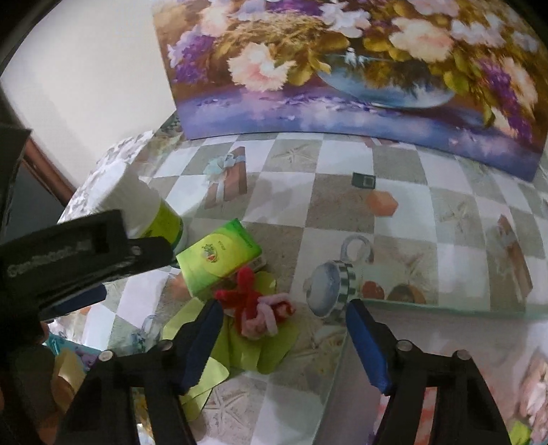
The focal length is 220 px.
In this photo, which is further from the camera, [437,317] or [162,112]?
[162,112]

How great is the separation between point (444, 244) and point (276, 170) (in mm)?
190

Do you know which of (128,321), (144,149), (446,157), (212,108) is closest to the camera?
(128,321)

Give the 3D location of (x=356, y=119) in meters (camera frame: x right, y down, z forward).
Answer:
(0.101, -0.132, 0.241)

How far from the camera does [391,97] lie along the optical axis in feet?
0.669

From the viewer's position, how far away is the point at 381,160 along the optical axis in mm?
221

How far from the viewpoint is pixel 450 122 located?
18.8 centimetres

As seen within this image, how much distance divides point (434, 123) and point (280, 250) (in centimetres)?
24.6

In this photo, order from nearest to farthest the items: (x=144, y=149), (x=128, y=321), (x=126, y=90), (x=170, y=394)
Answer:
1. (x=170, y=394)
2. (x=128, y=321)
3. (x=144, y=149)
4. (x=126, y=90)

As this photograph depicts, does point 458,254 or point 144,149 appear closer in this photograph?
point 458,254

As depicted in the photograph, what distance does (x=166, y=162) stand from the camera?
31.9cm

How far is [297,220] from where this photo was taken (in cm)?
20.1

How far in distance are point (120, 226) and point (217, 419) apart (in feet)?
0.522

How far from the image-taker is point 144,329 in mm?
170

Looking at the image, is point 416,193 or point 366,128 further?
point 366,128

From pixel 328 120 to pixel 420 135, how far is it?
0.398 ft

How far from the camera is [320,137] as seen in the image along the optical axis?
0.265m

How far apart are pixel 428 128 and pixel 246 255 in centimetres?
26.3

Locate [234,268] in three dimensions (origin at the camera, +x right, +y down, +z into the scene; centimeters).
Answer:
(-2.9, 3.4, 15.7)

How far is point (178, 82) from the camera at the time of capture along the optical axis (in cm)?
26.6

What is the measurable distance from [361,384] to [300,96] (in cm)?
30.3

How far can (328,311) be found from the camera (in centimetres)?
15.0

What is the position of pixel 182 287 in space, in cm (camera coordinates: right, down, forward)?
(-8.6, 6.0, 18.8)
